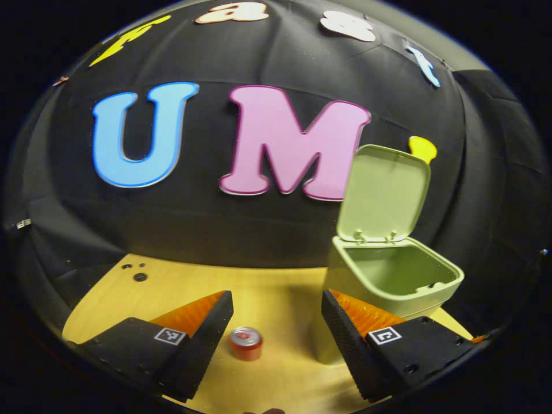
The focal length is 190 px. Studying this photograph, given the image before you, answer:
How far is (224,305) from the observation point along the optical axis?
120 millimetres

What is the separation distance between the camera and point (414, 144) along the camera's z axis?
398mm

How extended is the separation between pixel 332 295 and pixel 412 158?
0.31 metres

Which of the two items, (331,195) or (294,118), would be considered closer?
(294,118)

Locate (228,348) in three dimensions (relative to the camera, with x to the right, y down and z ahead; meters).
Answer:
(-0.104, 0.354, 0.283)

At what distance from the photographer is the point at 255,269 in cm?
61.9

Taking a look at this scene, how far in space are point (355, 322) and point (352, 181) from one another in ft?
0.81

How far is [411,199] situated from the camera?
0.954 feet

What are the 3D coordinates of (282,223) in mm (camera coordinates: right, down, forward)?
(17, 52, 509)

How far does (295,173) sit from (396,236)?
11.24 inches

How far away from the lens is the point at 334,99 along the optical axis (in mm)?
378

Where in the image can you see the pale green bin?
(393,276)

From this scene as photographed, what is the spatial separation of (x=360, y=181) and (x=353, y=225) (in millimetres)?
87

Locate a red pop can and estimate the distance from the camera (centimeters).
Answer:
(246, 343), 22.2 centimeters

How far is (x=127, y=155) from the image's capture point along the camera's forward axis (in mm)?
367

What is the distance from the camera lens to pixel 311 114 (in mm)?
389

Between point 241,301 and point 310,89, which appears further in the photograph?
point 241,301

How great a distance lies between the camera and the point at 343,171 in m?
0.45

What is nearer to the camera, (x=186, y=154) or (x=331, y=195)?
(x=186, y=154)
